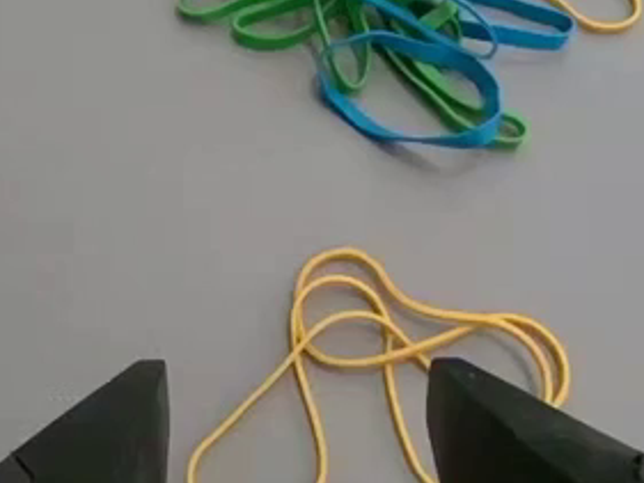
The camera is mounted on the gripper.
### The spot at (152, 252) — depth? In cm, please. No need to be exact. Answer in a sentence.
The spot at (152, 252) sits 23 centimeters from the camera.

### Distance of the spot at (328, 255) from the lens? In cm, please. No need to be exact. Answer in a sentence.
The spot at (328, 255) sits 24 centimeters from the camera.

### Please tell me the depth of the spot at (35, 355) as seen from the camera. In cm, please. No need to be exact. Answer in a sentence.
The spot at (35, 355) lies at roughly 21 centimeters from the camera.

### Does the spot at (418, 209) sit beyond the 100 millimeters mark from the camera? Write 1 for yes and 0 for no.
1

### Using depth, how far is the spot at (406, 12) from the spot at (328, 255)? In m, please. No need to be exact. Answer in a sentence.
The real-world distance between the spot at (406, 12) and the spot at (328, 255) is approximately 0.10 meters.

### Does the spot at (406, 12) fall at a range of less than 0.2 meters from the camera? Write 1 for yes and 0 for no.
0

